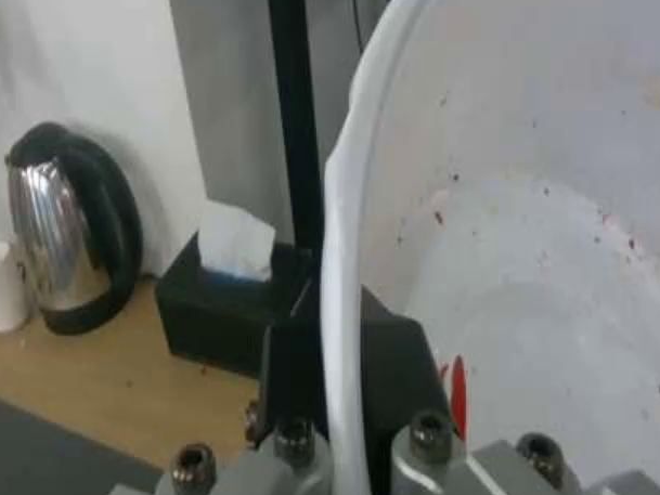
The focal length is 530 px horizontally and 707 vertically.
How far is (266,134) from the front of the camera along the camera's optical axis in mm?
871

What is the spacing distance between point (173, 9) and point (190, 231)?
271 millimetres

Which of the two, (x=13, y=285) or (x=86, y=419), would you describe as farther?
(x=13, y=285)

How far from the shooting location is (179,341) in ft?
2.45

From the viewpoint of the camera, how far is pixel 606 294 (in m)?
0.21

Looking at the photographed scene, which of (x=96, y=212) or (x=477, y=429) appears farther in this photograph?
(x=96, y=212)

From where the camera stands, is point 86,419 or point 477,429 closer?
point 477,429

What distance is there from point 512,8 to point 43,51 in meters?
0.82

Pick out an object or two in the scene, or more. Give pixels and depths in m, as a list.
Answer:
- bowl [615,193]: 0.211 m

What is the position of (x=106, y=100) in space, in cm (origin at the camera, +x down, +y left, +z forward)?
(-16.9, 34.2, 78.3)

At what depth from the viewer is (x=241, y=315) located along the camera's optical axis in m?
0.68

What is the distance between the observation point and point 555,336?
198 mm

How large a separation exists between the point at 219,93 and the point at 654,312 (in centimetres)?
65.3

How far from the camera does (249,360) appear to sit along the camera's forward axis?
2.338ft

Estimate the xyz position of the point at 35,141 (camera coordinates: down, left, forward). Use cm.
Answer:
(-11.7, 43.3, 74.2)

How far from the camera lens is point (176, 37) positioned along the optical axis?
68.1 centimetres

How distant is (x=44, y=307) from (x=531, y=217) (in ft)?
2.65

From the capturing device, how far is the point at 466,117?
0.603 feet
